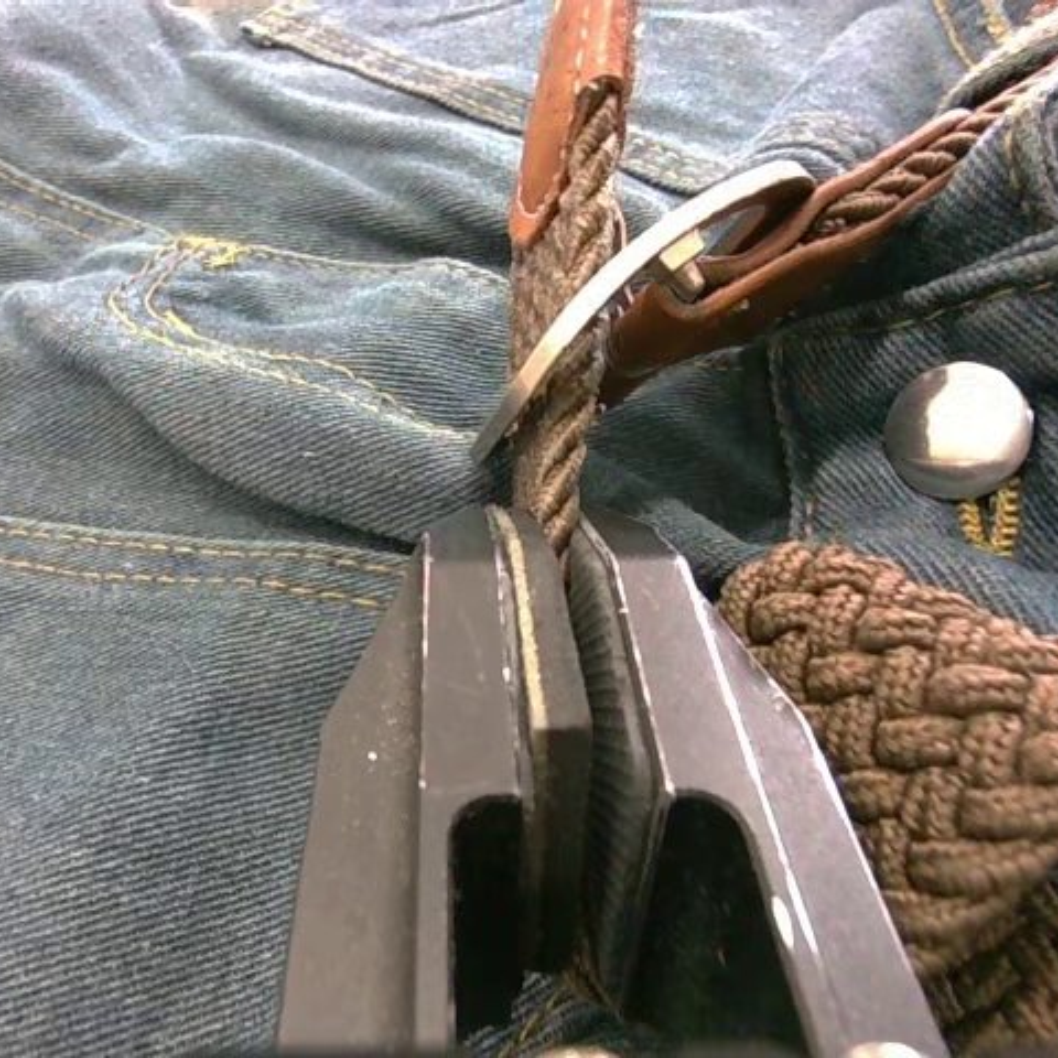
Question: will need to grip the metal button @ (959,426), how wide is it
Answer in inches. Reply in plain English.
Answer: Just about 0.6 inches.

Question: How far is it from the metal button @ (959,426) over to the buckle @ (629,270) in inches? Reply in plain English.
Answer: Straight line: 1.7 inches.

